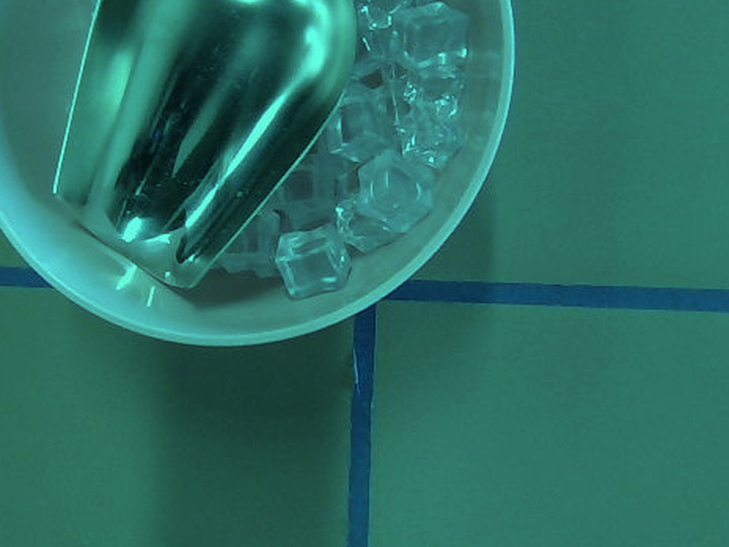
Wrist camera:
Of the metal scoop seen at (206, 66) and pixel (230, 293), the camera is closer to the metal scoop seen at (206, 66).
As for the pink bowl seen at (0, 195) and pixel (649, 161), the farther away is pixel (649, 161).
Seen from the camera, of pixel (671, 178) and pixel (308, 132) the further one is pixel (671, 178).
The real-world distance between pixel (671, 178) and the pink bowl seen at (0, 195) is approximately 28 cm.
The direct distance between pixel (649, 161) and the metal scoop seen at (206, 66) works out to 20 cm.
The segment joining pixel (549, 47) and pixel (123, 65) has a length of 19 cm.
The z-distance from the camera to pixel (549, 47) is 34 cm.
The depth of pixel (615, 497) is 33 cm.
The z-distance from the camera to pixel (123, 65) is 26 cm.
